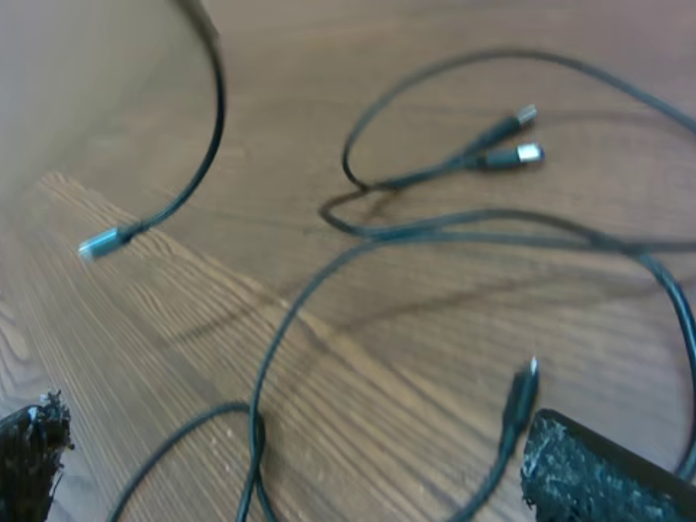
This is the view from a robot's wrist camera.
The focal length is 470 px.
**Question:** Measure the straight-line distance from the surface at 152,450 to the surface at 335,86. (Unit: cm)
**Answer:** approx. 39.3 centimetres

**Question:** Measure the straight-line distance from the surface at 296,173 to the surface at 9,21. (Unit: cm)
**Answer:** approx. 63.2 centimetres

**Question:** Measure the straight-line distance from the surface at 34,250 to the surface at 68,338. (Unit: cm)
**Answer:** approx. 24.0 centimetres

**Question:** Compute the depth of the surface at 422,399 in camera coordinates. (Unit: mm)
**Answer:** approx. 234 millimetres

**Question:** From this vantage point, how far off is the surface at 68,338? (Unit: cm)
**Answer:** approx. 39.2 centimetres

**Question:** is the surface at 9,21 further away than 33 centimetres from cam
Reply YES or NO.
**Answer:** YES

